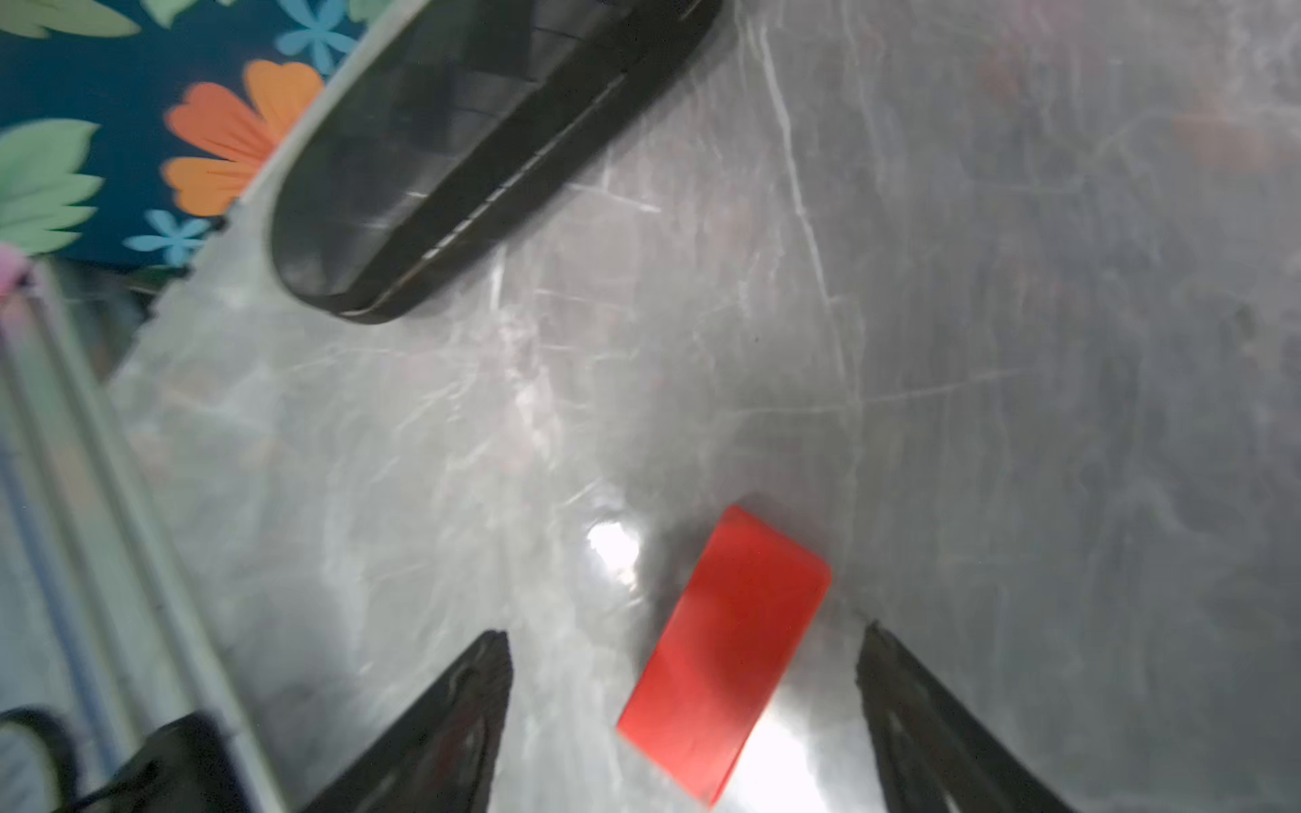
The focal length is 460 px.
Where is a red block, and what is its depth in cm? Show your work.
Location: (747, 605)
Endpoints: (663, 767), (783, 537)
Size in pixels = √((783 - 663)² + (767 - 537)²) = 259 px
Real size ≈ 5.9 cm
Distance from the camera = focal length · real size / size in pixels = 460 · 5.9 / 259 = 10.5 cm
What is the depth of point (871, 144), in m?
0.124
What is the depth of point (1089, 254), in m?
0.110
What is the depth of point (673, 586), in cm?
12.7
